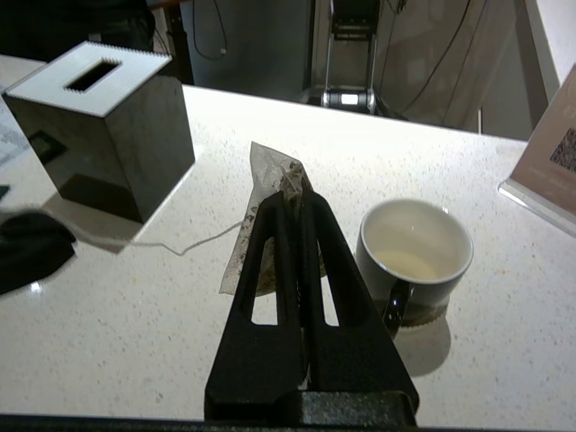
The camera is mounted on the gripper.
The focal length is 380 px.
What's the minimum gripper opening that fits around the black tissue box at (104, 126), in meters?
0.184m.
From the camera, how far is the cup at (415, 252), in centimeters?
33.5cm.
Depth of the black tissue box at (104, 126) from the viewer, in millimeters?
364mm.
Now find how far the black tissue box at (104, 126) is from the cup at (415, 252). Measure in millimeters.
312mm.
